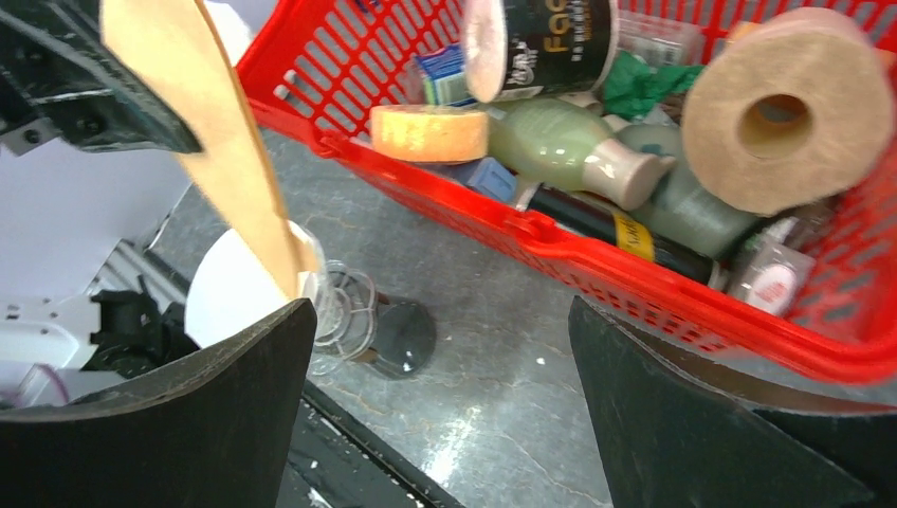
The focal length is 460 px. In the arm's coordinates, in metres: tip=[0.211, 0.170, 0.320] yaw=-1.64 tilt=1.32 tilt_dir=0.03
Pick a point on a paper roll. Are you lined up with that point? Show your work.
Paper roll: at (773, 163)
Going straight down, the gripper lands at: (575, 400)
Error right in the image: about 0.162 m
Error up in the image: about 0.126 m
Image right, in the arm's axes = (cos(yaw), sin(yaw)) = (cos(-1.64), sin(-1.64)) = (-0.069, -0.998)
Image up, in the arm's axes = (-sin(yaw), cos(yaw)) = (0.998, -0.069)
Move = error right * image right + error up * image up = 0.162 * (-0.069, -0.998) + 0.126 * (0.998, -0.069) = (0.115, -0.170) m
Target = tip + move = (0.211, 0.170) + (0.115, -0.170) = (0.326, 0.000) m
Distance to move = sqrt(0.115^2 + (-0.170)^2) = 0.205 m
Lined up (within 0.02 m)? 0.205 >= 0.02, so no
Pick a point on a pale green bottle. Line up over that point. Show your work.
Pale green bottle: at (552, 142)
Going straight down, the gripper lands at: (575, 400)
Error right in the image: about 0.021 m, ignoring height (the point only appears left of the landing spot because of the viewpoint)
Error up in the image: about 0.203 m
Image right, in the arm's axes = (cos(yaw), sin(yaw)) = (cos(-1.64), sin(-1.64)) = (-0.069, -0.998)
Image up, in the arm's axes = (-sin(yaw), cos(yaw)) = (0.998, -0.069)
Move = error right * image right + error up * image up = 0.021 * (-0.069, -0.998) + 0.203 * (0.998, -0.069) = (0.201, -0.035) m
Target = tip + move = (0.211, 0.170) + (0.201, -0.035) = (0.412, 0.135) m
Distance to move = sqrt(0.201^2 + (-0.035)^2) = 0.204 m
Lined up before the move (within 0.02 m)? 0.204 >= 0.02, so no
